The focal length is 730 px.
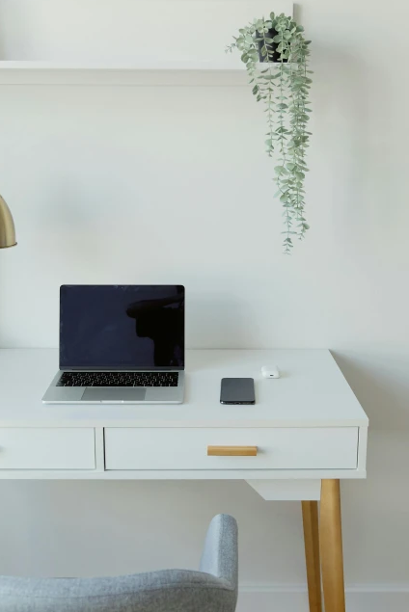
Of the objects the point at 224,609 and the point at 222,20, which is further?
the point at 222,20

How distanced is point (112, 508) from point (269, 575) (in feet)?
1.71

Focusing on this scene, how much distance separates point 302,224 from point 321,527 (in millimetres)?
742

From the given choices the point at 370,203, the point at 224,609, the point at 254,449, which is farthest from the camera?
the point at 370,203

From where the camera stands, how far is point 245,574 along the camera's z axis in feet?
7.38

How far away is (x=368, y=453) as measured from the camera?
2.17 meters

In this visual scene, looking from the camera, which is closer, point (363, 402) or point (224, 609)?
point (224, 609)

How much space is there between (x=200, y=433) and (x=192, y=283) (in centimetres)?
54

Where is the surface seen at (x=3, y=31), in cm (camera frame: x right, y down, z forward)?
(-52, -71, 185)

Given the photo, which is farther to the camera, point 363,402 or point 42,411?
point 363,402

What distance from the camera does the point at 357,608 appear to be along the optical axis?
2.25 meters

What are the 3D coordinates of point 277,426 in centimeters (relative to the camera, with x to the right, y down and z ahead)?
(16, 27, 163)

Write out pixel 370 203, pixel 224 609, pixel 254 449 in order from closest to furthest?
1. pixel 224 609
2. pixel 254 449
3. pixel 370 203

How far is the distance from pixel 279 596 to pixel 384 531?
37cm

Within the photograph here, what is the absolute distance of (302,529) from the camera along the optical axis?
2213 millimetres

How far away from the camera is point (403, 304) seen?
2060mm

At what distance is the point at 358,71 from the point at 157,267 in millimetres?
754

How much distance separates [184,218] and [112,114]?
1.11 feet

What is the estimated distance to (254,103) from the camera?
192 cm

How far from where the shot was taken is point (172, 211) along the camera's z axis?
2.00 metres

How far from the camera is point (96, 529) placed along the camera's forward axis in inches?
87.1

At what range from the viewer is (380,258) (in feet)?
6.66

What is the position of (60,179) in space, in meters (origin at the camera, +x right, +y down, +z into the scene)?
(-0.39, -0.35, 1.98)
